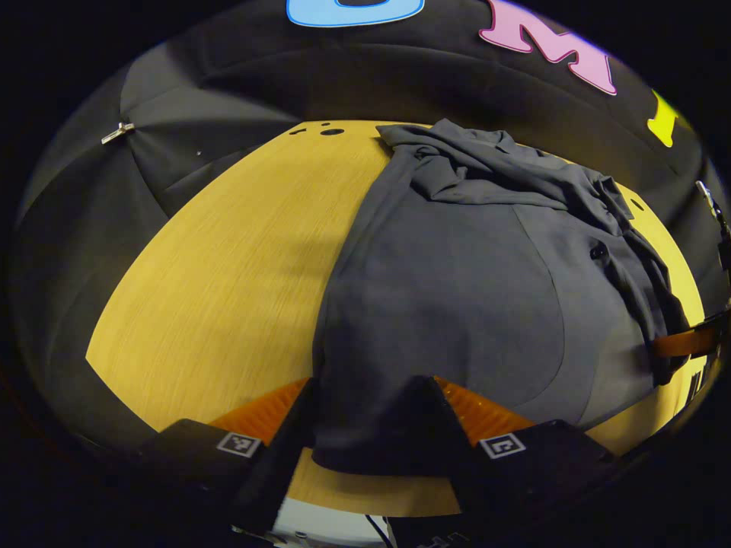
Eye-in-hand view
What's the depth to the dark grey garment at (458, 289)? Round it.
18 cm

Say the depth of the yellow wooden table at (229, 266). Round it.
21 cm

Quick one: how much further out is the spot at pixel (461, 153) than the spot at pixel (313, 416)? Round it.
15 cm

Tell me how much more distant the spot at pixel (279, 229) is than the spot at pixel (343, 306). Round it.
7 cm

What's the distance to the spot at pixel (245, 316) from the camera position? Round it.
17 cm

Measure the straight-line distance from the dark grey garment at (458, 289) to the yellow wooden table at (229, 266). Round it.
21 cm

